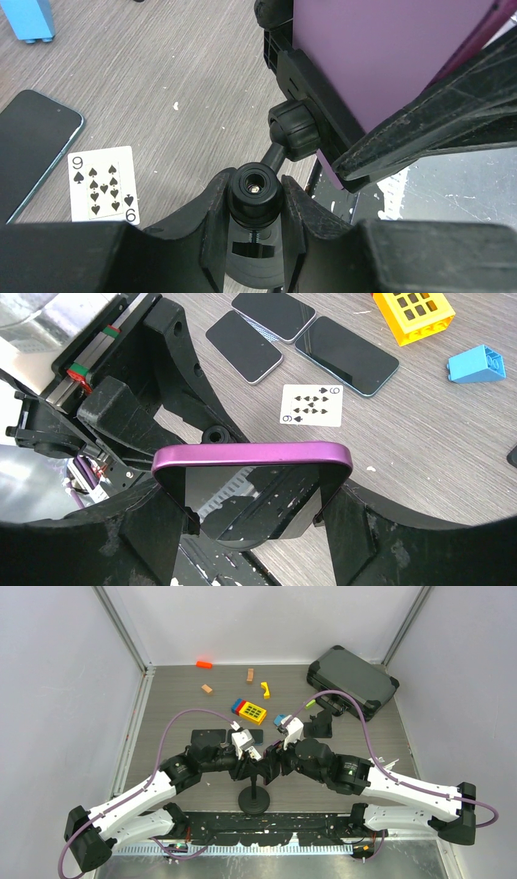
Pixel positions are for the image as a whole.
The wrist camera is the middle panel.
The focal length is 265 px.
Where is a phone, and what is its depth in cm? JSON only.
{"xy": [253, 455], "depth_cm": 9.0}
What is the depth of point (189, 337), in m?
0.150
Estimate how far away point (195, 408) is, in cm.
18.6
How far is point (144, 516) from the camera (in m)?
0.090
